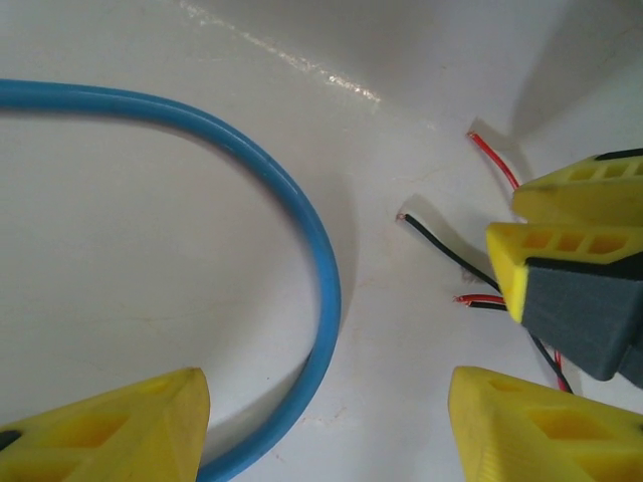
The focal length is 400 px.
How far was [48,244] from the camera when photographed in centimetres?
12.6

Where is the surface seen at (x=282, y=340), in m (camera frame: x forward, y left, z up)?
(0.160, 0.016, -0.041)

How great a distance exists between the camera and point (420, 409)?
0.634 ft

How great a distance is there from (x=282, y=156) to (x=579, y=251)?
114 mm

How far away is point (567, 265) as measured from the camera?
132 millimetres

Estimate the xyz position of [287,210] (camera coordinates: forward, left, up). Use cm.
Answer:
(15.9, 1.4, 1.2)

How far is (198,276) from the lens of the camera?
0.478ft

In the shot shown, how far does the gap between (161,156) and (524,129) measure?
0.625 ft

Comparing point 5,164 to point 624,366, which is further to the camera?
point 624,366

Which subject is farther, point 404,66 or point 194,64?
point 404,66

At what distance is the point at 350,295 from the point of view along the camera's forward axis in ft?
0.572

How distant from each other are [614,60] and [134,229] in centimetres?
30.0

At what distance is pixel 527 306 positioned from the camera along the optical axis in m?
0.152

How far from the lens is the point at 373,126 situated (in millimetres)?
177

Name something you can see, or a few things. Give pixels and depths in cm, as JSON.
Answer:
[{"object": "thick blue hose", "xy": [322, 261], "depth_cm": 16.3}]

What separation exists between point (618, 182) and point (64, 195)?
202 millimetres

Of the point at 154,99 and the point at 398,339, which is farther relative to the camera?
the point at 398,339

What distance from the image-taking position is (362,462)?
179 millimetres
